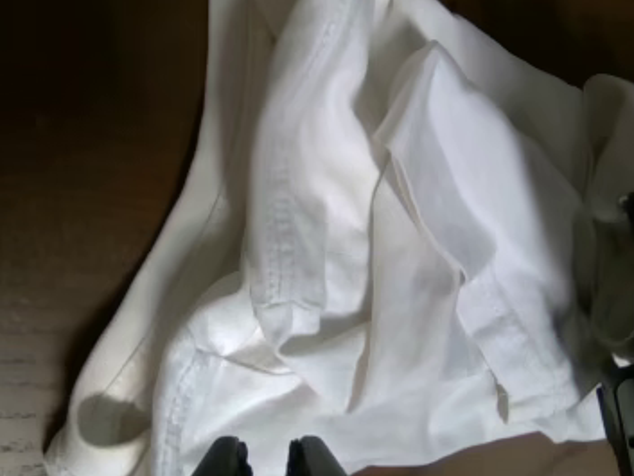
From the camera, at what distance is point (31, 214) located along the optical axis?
0.154 meters

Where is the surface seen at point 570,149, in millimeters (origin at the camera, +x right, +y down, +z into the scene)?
(105, -37, 254)

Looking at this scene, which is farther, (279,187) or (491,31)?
(491,31)

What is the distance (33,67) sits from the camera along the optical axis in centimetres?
15.0

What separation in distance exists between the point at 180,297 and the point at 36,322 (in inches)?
1.61

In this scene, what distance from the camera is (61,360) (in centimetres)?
16.2

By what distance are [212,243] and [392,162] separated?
0.203ft

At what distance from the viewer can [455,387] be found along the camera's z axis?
0.214 meters

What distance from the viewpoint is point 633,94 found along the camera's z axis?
0.270 meters

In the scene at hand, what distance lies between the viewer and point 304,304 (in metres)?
0.180

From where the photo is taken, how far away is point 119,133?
0.164 metres

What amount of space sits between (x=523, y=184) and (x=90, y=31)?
146 mm

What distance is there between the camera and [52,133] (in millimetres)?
155

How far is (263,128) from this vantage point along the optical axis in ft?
0.565

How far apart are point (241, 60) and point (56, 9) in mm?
54

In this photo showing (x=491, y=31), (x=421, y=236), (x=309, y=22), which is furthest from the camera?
(x=491, y=31)

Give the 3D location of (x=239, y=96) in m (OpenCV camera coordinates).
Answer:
(-0.024, -0.044, 0.180)

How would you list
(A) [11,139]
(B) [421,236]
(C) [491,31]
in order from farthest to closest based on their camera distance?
1. (C) [491,31]
2. (B) [421,236]
3. (A) [11,139]

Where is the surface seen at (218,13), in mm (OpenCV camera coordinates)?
(-30, -68, 177)

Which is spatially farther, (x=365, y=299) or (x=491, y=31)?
(x=491, y=31)

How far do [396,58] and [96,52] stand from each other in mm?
93

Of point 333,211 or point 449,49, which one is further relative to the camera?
point 449,49
